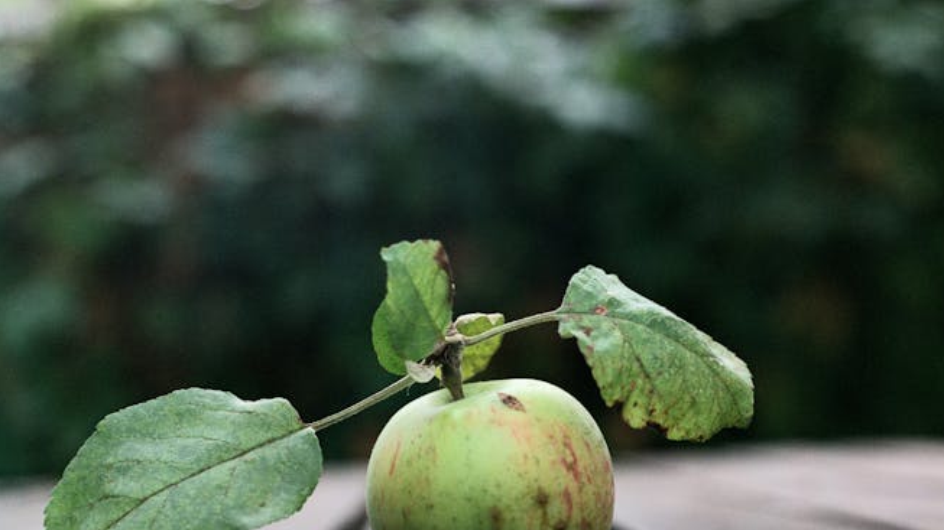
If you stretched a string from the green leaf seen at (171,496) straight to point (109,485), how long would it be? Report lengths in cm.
1.5 cm
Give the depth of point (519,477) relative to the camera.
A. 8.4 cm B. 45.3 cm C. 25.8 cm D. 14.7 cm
B
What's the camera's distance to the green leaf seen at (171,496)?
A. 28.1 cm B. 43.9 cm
B
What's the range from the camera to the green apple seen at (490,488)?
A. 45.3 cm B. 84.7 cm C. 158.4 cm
A
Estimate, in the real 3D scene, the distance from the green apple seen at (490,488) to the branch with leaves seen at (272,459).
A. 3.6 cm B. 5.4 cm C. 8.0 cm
B
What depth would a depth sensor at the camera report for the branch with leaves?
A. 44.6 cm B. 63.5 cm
A
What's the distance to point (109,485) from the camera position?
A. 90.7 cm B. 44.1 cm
B
